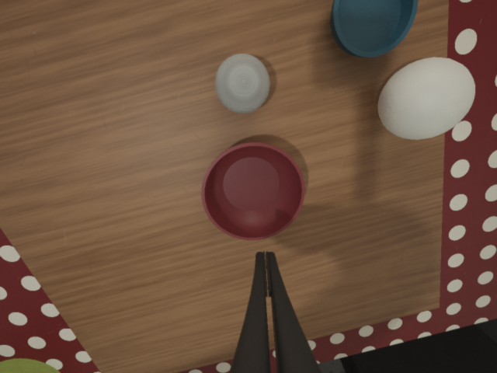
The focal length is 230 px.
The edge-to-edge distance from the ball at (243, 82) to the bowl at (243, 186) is 2.1 cm.
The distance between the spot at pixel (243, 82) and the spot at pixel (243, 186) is 9.2 cm.
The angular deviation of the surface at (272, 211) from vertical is 45 deg.
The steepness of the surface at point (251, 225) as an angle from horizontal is 60 deg.
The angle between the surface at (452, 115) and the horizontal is 22 deg.
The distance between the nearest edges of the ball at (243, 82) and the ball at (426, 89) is 8.6 cm.
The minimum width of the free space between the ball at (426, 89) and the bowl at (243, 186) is 7.4 cm.
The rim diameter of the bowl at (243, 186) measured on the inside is 7.9 cm.
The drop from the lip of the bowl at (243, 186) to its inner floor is 2.6 cm.
